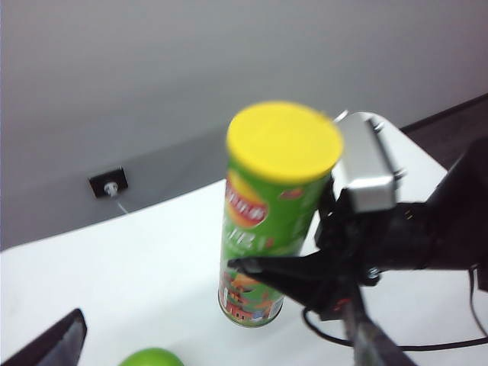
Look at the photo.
If the can at (284, 144) rolls and bumps the apple at (149, 354), does the apple at (149, 354) get pushed right or left as the camera sees it?
Answer:
Left
Scrolling through this picture from its lower end, which of the can at (284, 144) or the apple at (149, 354) do you come across first?
Answer:
The apple
If a caption for this image read 'the can at (284, 144) is on the left, the apple at (149, 354) is on the right', would the caption contain an error?
Answer:
Yes
Suppose scene points in front of the lens get negative z values. Which object's z is the minimum of the two, the can at (284, 144) or the apple at (149, 354)?
Answer:
The apple
